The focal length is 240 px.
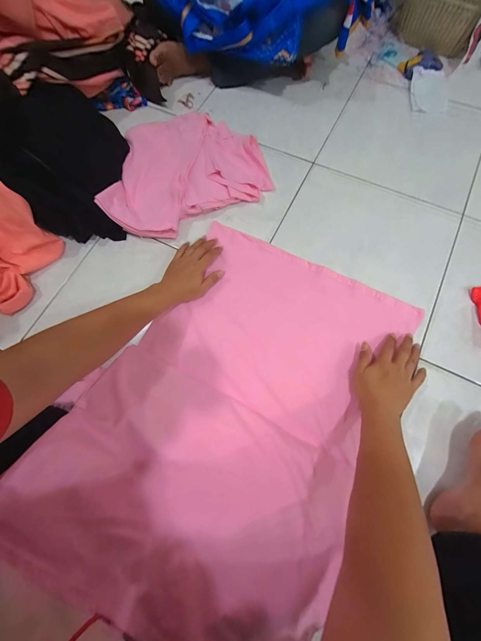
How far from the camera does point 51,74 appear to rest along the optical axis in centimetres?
59.8

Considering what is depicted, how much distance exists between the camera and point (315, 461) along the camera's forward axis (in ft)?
1.425

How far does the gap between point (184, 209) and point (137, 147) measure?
24.9 centimetres

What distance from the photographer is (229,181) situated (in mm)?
615

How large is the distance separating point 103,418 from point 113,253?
398mm

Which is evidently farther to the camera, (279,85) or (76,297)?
(279,85)

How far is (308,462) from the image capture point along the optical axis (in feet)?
1.422

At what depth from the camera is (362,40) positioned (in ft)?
2.769

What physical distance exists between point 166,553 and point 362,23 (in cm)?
153.5

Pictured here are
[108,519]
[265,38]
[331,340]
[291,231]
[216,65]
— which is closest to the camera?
[108,519]

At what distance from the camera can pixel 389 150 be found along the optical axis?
0.717m

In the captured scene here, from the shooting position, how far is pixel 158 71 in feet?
2.445

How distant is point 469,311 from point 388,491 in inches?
17.23

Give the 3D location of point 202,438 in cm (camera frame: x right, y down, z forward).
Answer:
(-7.0, 21.7, 44.9)

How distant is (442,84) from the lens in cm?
77.6

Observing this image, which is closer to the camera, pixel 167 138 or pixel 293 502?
pixel 293 502

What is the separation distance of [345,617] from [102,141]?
107.0 cm

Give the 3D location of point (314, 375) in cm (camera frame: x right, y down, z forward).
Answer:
(15.7, 11.6, 51.6)

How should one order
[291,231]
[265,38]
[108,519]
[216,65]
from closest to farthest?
[108,519] → [291,231] → [265,38] → [216,65]

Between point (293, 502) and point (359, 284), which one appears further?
point (359, 284)

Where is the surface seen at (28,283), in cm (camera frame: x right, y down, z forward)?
(-49.9, -8.6, 57.4)

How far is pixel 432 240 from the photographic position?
23.43 inches

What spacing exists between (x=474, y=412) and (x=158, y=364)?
25.31 inches
